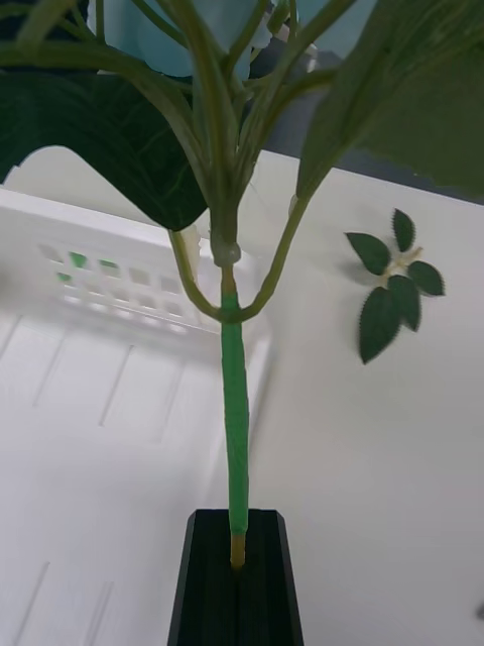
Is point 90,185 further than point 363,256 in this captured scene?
Yes

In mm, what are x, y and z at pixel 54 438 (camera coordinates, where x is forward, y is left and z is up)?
(329, 154, -97)

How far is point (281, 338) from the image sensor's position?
37.4 cm

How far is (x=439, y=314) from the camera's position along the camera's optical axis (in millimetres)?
391

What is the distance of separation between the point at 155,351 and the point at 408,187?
0.33 metres

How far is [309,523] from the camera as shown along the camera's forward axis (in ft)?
1.05

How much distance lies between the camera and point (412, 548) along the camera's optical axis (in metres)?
0.32

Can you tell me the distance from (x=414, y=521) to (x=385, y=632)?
0.08 meters

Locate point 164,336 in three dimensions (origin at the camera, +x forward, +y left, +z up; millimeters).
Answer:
(364, 69, -12)

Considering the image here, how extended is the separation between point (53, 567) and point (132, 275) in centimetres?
23.0

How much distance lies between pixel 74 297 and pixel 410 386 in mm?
326

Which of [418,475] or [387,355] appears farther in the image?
[387,355]

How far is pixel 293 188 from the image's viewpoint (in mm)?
434

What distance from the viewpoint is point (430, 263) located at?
410 millimetres

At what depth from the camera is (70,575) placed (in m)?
0.29

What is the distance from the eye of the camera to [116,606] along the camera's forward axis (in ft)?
0.95

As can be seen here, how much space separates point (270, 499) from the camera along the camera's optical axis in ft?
1.06

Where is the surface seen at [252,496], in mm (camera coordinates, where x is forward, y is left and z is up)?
(325, -11, -143)

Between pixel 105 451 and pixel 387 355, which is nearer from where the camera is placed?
pixel 105 451

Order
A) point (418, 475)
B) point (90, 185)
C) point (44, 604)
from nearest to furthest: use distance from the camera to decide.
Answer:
point (44, 604)
point (418, 475)
point (90, 185)

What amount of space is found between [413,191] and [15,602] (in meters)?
0.53

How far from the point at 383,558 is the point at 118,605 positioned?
0.681ft

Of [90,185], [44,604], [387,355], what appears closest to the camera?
[44,604]
